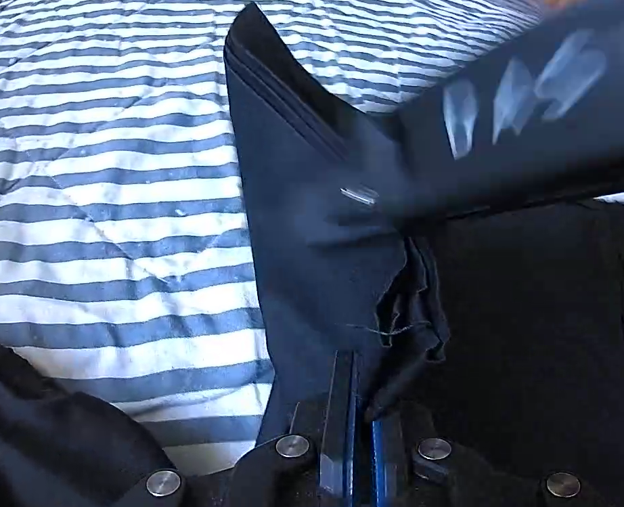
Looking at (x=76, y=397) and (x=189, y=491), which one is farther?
(x=76, y=397)

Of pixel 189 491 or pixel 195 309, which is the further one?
pixel 195 309

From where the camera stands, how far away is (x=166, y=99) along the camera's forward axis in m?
0.24

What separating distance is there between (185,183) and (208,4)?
0.22 metres

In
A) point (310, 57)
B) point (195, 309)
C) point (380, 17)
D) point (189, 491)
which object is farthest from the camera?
point (380, 17)

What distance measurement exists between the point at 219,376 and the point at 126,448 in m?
0.05

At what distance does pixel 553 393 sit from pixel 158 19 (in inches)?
15.17

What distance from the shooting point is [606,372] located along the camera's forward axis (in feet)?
0.61

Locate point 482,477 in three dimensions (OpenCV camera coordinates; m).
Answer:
(0.030, 0.041, 0.063)

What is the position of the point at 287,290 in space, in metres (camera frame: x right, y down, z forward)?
(-0.009, 0.013, 0.145)

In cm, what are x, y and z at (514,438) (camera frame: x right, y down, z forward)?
(8.8, 8.3, 15.7)

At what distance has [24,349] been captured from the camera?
0.14 m

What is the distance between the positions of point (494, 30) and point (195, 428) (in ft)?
1.77

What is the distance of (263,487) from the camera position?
2.55 inches

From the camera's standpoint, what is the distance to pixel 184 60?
26.6cm

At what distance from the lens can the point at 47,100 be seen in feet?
0.72

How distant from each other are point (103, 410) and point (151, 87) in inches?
7.86

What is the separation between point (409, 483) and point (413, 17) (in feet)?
1.50

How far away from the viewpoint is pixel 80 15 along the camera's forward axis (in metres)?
0.28

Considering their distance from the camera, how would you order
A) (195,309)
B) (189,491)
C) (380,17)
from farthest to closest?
1. (380,17)
2. (195,309)
3. (189,491)

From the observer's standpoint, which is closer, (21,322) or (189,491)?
(189,491)

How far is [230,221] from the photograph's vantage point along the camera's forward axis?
198 millimetres

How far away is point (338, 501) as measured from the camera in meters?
0.07
